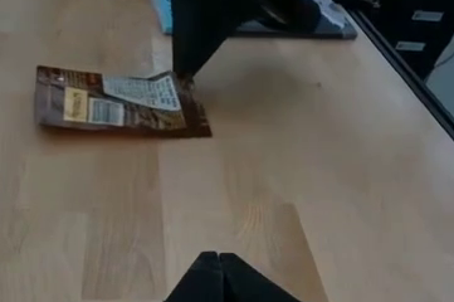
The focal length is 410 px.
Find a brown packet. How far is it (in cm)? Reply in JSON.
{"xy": [87, 101], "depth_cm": 30.6}
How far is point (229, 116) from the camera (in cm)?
32.2
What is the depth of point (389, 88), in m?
0.38
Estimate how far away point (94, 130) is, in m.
0.29
